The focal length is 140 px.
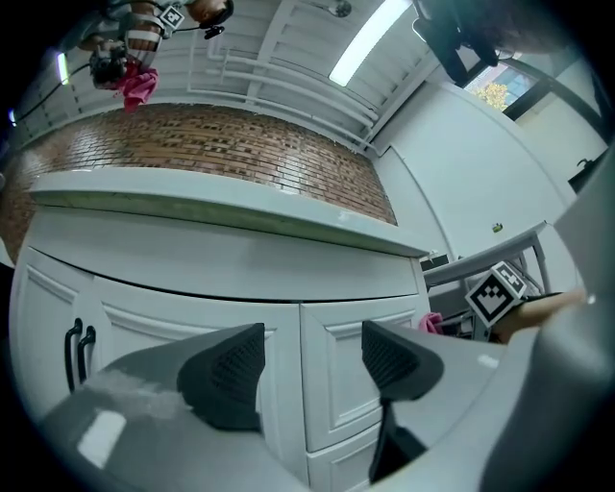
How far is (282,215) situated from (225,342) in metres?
0.143

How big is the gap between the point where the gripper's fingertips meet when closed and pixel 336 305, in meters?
0.093

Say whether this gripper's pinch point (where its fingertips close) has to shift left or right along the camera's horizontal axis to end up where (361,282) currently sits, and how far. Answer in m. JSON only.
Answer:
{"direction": "right", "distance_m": 0.079}

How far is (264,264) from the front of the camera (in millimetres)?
179

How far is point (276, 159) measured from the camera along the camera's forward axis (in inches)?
37.16

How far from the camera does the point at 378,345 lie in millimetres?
67

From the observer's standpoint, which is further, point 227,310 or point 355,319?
point 355,319

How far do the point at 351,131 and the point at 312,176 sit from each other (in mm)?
1207

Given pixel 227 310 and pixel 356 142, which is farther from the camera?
pixel 356 142

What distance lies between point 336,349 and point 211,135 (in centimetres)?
137.5

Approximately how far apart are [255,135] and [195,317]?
4.329 ft

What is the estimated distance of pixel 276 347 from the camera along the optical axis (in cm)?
14.5

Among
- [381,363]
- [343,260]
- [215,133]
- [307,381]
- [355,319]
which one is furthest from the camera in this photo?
[215,133]

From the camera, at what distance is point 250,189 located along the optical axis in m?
0.166

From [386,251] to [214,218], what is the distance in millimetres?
304

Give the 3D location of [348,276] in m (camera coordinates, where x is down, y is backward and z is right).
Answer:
(0.047, -0.225, 0.061)

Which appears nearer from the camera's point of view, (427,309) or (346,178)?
(427,309)

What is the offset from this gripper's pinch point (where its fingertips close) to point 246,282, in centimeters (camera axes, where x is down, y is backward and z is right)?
(-1.1, -5.2, -8.3)

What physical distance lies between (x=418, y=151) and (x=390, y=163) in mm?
351

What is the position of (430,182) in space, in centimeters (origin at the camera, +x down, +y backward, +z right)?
(-57.9, -100.3, 107.5)

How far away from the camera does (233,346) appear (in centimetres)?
5.4

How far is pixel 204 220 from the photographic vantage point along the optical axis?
161mm

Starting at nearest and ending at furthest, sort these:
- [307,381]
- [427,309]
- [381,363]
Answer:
[381,363] → [307,381] → [427,309]

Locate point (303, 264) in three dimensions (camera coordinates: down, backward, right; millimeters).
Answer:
(25, -201, -9)

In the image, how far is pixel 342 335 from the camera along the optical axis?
18.3 centimetres

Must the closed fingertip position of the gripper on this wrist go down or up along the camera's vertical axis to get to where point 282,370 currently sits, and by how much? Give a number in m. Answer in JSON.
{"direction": "down", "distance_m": 0.089}

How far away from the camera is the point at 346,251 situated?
9.53 inches
